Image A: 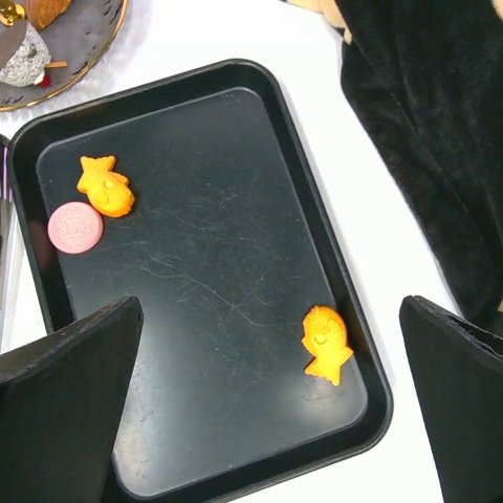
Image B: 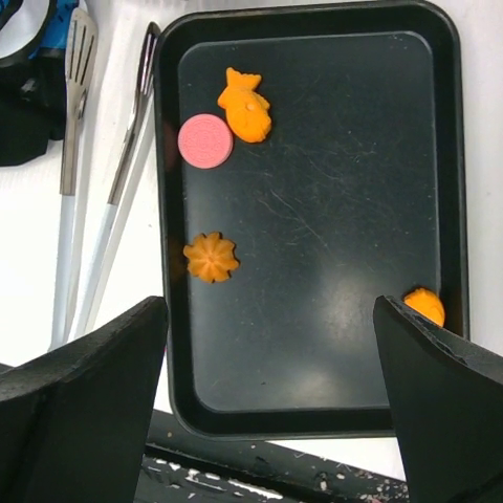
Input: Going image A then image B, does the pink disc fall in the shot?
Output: no
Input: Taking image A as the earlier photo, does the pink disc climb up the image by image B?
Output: yes
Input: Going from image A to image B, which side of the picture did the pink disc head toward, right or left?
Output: right
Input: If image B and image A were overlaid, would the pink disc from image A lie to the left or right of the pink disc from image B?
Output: left
